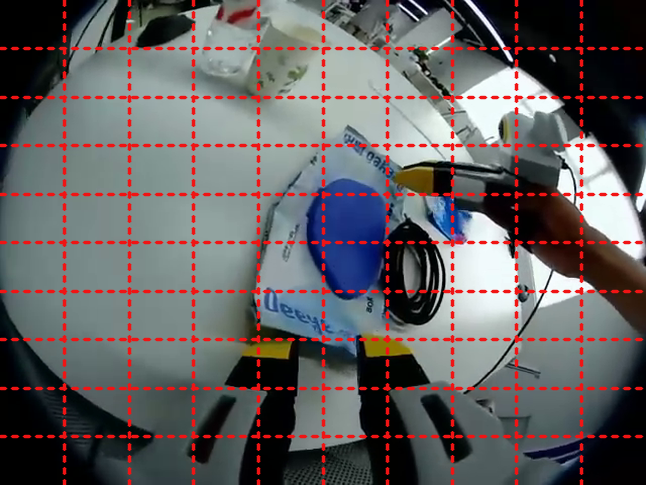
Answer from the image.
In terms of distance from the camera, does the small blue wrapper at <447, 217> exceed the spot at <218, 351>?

yep

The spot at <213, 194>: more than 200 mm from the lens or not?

nope

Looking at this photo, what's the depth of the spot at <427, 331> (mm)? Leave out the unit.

215

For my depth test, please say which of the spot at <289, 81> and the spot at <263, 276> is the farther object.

spot at <289, 81>

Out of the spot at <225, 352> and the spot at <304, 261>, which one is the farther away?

spot at <304, 261>

